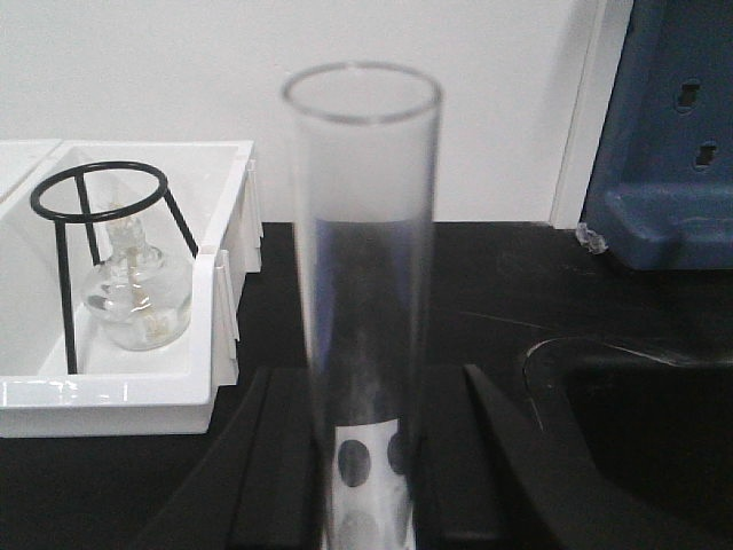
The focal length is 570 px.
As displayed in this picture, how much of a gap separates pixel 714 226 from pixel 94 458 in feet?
1.692

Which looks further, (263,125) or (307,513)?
(263,125)

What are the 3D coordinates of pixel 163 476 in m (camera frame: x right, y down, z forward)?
(-0.123, 0.126, 0.340)

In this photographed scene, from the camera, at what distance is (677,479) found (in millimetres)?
380

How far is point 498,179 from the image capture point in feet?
1.884

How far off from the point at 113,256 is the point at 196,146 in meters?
0.127

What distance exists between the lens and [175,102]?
52.0 cm

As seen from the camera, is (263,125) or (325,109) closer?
(325,109)

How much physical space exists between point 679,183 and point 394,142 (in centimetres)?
55.7

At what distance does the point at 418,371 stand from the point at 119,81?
0.510 meters

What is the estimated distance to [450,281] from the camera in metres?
0.509

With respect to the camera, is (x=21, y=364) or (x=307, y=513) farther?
(x=21, y=364)

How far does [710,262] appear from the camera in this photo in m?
0.495

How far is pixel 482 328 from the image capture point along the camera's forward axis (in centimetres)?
45.7

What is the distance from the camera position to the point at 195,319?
0.320 m

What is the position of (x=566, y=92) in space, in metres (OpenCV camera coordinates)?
(0.182, -0.159, 0.527)

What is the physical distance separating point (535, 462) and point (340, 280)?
36mm

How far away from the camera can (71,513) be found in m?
0.319

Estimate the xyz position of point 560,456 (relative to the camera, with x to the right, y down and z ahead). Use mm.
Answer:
(27, 27, 80)

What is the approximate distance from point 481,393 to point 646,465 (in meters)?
0.353

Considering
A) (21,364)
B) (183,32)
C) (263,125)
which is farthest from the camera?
(263,125)

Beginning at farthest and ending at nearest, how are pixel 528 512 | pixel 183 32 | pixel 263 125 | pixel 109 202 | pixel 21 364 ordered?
pixel 263 125 > pixel 183 32 > pixel 109 202 > pixel 21 364 > pixel 528 512

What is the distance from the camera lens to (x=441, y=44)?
49.9cm
